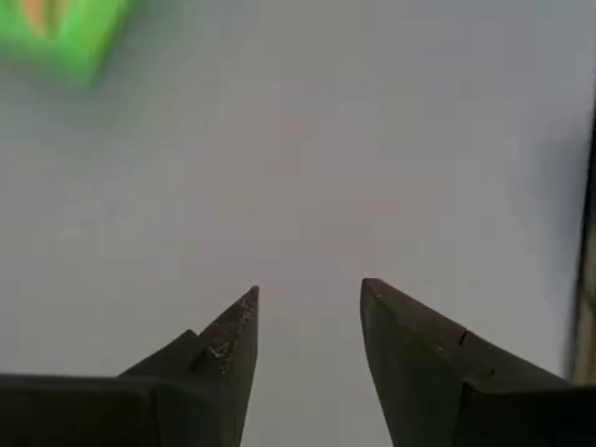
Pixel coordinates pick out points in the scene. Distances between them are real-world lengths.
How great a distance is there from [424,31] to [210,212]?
0.582 ft

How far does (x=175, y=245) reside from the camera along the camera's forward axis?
0.191 metres

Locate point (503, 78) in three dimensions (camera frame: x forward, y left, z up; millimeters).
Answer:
(263, -128, 90)

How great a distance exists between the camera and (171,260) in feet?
0.620

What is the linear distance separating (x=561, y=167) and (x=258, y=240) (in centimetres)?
19.1

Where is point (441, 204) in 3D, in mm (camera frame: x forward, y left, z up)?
(230, -79, 11)

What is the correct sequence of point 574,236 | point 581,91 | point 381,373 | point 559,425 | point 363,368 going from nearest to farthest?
1. point 559,425
2. point 381,373
3. point 363,368
4. point 574,236
5. point 581,91

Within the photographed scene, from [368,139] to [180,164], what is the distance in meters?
0.104

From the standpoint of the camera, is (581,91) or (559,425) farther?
(581,91)

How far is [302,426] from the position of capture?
0.184 meters

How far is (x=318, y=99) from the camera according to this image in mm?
229

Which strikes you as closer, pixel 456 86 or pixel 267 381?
pixel 267 381

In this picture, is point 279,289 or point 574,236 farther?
point 574,236

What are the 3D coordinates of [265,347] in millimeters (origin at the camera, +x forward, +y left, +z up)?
(189, 16, -58)

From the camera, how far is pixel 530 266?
233 mm

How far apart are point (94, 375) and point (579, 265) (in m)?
0.262

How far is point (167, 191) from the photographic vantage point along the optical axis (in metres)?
0.197

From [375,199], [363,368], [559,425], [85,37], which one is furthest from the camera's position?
[375,199]

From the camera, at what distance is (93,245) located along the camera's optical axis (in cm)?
18.2

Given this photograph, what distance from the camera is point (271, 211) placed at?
20.6 cm

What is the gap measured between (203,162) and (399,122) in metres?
0.115

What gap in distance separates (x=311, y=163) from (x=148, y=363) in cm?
16.9

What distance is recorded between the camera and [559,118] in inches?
10.41
